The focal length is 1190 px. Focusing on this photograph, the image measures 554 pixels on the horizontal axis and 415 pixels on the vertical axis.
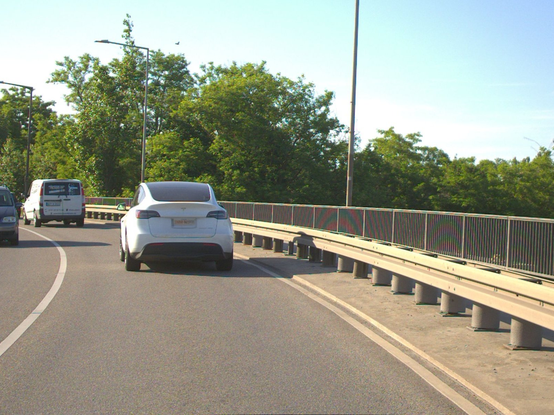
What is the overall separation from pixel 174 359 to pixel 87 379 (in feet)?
4.04

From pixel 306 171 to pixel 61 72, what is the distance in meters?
18.2

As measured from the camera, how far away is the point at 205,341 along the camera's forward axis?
38.1 ft

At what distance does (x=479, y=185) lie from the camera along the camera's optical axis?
224 ft

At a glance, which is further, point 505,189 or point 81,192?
point 505,189

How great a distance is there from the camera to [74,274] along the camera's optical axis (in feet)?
66.8

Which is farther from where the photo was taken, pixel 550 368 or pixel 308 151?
pixel 308 151

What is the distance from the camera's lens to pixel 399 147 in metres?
74.8

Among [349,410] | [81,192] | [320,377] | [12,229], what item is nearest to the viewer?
[349,410]

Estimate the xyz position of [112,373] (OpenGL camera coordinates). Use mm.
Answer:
(-1346, -1356, -9757)

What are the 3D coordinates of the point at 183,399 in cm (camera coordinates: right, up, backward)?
(-66, -136, -846)

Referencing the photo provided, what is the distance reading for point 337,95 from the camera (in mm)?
62692

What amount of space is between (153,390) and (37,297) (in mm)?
7772

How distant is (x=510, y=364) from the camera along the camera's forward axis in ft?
31.9

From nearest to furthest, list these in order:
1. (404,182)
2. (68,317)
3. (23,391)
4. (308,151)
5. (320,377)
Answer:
(23,391), (320,377), (68,317), (308,151), (404,182)

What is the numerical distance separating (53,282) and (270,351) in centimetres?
843

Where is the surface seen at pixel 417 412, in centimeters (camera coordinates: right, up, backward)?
(96, -138, -804)

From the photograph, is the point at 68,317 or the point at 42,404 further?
the point at 68,317

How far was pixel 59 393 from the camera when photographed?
882cm

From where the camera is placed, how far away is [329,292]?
16840 mm

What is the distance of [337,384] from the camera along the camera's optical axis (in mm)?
9140

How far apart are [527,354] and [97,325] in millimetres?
5040

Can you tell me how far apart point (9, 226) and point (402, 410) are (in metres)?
24.9
